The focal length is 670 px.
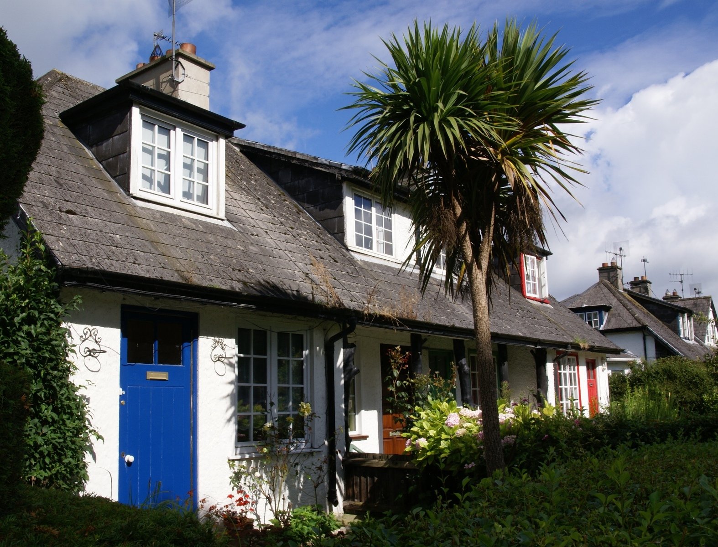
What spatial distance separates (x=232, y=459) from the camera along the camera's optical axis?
26.4 feet

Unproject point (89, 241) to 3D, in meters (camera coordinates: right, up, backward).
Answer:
(-2.83, 0.34, -7.01)

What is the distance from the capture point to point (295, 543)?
9.73ft

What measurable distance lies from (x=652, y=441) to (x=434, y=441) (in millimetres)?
2755

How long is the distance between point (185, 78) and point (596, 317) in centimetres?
2712

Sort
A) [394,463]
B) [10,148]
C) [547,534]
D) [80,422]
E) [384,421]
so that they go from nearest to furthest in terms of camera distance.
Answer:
[547,534], [10,148], [80,422], [394,463], [384,421]

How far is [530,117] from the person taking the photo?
6.84 meters

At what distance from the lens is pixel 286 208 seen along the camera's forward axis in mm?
12414

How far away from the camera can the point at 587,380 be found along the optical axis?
19.9 m

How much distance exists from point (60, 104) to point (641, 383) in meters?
23.3

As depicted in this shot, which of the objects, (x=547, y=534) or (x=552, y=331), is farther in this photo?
(x=552, y=331)

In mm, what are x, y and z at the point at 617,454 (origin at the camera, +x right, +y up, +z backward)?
(2144, -1500, -5527)

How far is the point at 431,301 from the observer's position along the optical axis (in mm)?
12508

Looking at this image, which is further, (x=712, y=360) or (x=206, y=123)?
(x=712, y=360)

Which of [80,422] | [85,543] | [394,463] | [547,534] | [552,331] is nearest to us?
[547,534]

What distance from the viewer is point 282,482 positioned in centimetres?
809

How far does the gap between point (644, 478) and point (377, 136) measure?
13.5 feet

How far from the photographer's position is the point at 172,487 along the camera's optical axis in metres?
7.44

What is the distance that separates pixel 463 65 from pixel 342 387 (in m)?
5.32

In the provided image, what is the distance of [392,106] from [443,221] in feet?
4.15

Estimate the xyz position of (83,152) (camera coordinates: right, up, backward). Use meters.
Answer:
(-3.77, 1.65, -9.13)

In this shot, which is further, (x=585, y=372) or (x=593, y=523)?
(x=585, y=372)

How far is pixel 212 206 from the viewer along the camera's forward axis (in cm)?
972
